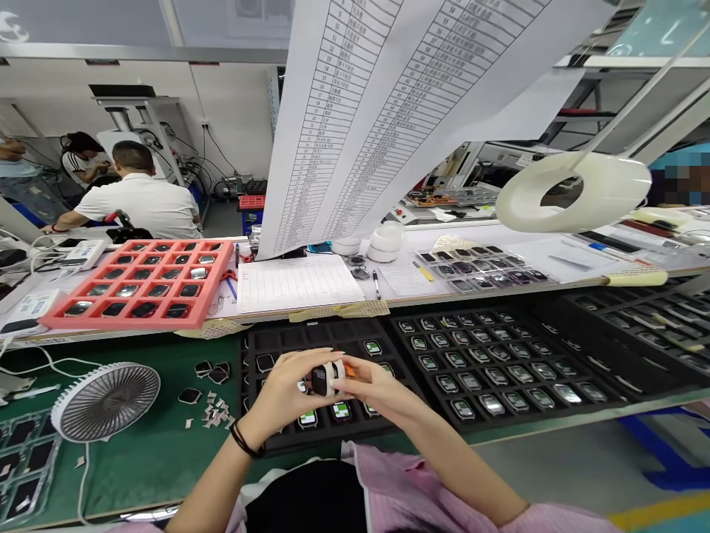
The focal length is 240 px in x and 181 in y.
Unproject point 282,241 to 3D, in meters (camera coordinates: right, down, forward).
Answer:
(-0.084, -0.039, 0.265)

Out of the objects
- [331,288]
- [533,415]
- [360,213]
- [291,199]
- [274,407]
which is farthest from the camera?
[533,415]

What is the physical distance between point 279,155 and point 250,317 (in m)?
0.444

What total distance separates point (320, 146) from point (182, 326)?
47.8cm

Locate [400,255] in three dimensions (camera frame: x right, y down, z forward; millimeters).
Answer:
(130, -42, 761)

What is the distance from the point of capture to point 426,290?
25.47 inches

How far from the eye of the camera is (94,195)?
33.39 inches

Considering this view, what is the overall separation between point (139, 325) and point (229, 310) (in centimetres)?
17.8

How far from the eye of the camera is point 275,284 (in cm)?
56.7

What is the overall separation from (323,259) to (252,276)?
0.720 ft

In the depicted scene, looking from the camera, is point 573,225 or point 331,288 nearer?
point 573,225

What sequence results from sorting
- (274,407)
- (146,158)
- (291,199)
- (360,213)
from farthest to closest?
(146,158) > (360,213) > (274,407) > (291,199)

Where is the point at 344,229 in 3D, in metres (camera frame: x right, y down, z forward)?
(-0.017, -0.071, 0.352)

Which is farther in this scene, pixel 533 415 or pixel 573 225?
pixel 533 415

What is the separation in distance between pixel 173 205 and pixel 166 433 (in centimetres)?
121.1

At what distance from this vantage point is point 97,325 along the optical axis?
372 mm

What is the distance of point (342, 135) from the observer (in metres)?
0.216

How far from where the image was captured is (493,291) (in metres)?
0.693

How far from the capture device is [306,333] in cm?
63.2

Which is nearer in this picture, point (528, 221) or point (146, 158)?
point (528, 221)

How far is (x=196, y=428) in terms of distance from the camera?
1.527 ft

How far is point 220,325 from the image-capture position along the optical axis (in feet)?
1.621

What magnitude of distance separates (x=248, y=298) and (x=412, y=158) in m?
0.467
